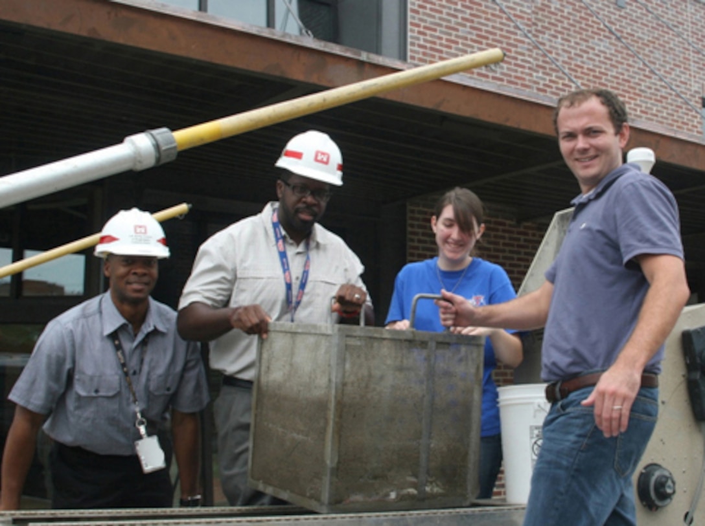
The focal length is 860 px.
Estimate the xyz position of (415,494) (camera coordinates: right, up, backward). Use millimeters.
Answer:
(217, -804, -2996)

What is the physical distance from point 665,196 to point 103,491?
247 centimetres

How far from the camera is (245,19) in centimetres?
808

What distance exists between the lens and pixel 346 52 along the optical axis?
5.32 m

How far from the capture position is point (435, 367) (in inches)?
120

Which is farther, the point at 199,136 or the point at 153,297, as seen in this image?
the point at 153,297

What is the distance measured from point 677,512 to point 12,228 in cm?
535

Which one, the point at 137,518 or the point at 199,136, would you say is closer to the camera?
the point at 199,136

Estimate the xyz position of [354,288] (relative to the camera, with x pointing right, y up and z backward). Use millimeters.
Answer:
(6, -98, -3279)

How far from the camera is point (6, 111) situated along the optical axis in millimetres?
5691

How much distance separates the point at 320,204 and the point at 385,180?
4.12 meters

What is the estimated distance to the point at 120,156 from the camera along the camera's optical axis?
1884 mm

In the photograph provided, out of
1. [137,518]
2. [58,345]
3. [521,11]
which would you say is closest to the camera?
[137,518]

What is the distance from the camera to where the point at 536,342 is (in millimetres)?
3721

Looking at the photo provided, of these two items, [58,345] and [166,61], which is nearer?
[58,345]

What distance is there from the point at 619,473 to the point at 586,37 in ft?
29.4

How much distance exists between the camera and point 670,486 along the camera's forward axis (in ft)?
9.82

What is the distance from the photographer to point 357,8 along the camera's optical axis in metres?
8.97

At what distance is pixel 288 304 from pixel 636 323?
4.84 ft

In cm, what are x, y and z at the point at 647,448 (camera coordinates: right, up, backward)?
(103, -65, -300)

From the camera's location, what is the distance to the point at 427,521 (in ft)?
9.52

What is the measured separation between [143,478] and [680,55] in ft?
33.3

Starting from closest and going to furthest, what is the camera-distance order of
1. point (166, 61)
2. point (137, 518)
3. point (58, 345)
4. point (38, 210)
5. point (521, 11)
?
point (137, 518) < point (58, 345) < point (166, 61) < point (38, 210) < point (521, 11)
